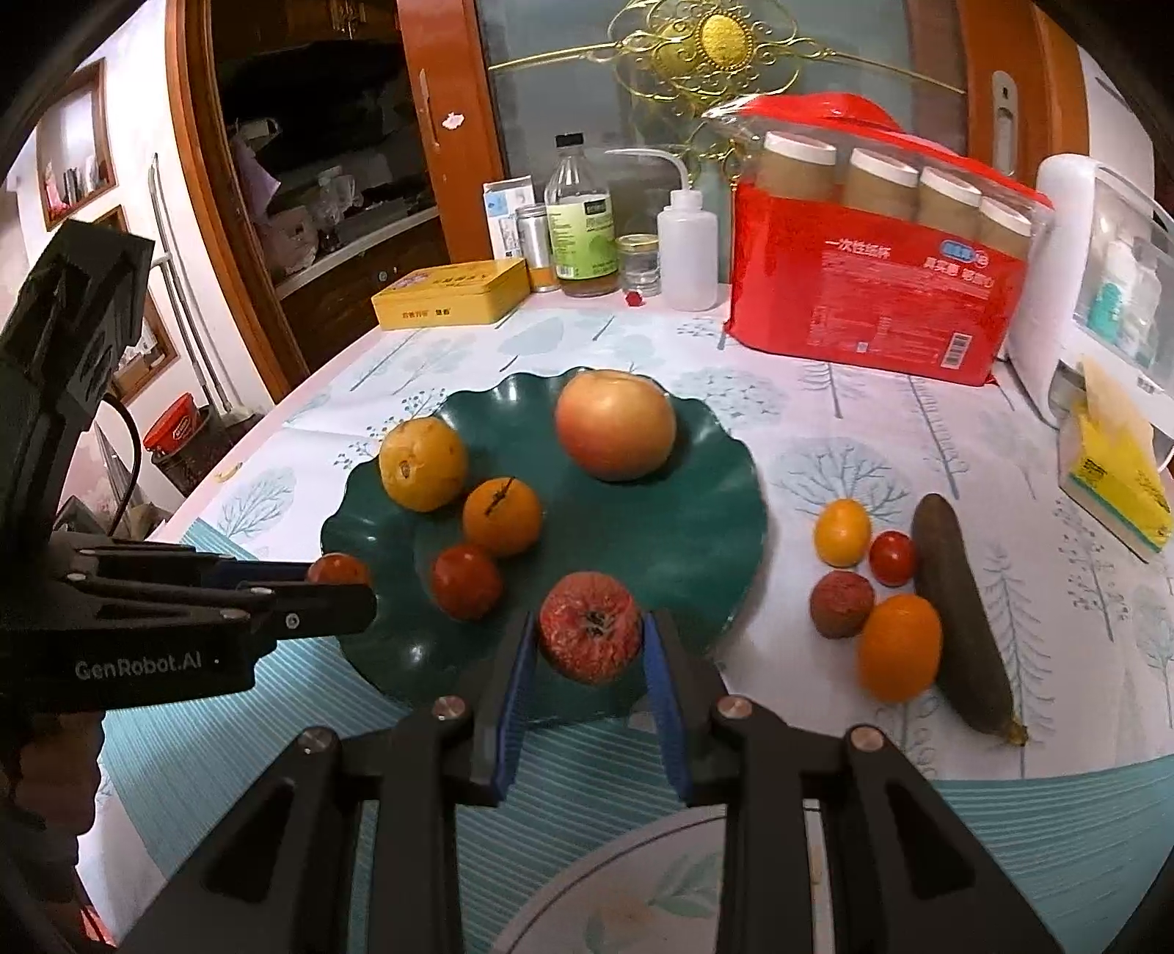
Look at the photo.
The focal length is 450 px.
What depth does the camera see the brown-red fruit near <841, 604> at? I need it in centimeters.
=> Around 17.0 cm.
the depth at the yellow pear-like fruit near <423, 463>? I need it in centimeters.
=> 23.3 cm, roughly.
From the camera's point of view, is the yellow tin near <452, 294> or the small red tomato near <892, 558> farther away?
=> the yellow tin
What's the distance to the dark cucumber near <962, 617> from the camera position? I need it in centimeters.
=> Estimated at 14.6 cm.
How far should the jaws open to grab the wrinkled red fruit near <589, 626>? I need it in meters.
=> It measures about 0.031 m.
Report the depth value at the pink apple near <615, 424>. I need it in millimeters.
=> 223 mm, roughly.
